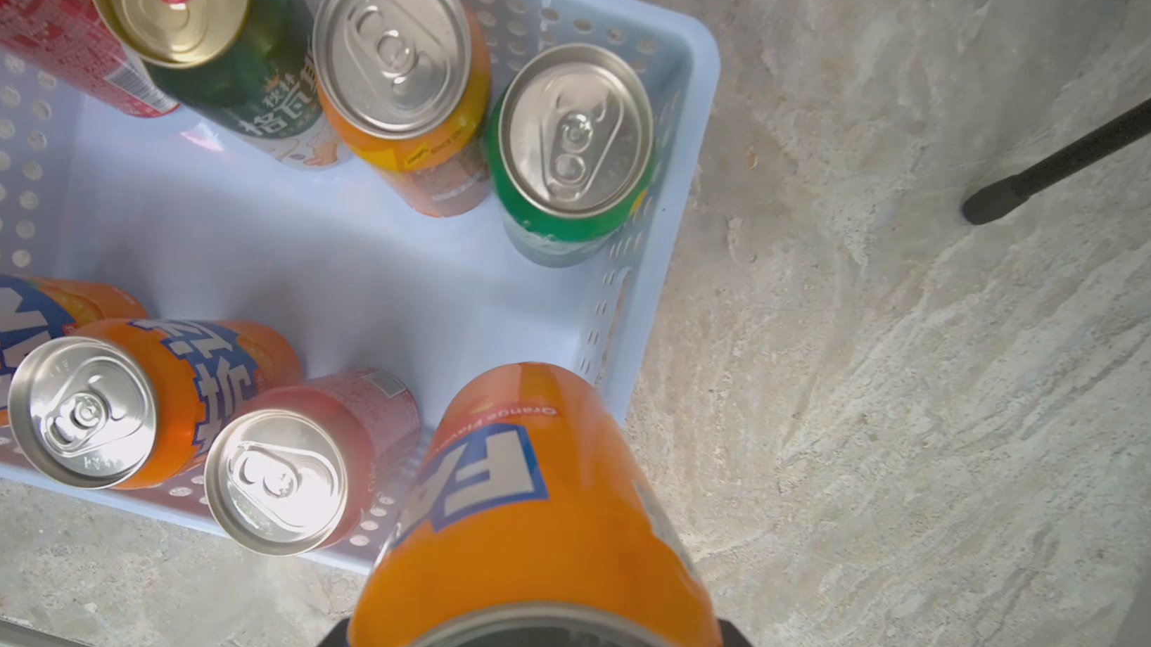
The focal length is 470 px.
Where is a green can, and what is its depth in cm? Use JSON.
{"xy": [572, 123], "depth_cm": 16.9}
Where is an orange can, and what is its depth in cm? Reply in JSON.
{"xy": [126, 395], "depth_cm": 18.0}
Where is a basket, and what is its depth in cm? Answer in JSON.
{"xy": [150, 205], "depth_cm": 27.9}
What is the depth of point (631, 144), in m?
0.17
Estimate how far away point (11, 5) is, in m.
0.18
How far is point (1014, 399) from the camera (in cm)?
29.9
